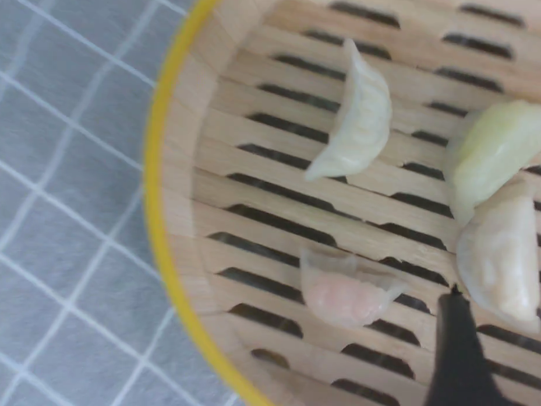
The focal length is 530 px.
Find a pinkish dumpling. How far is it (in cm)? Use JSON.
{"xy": [350, 296], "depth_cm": 20.5}
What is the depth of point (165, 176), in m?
0.202
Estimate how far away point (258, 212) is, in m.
0.226
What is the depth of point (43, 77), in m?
0.270
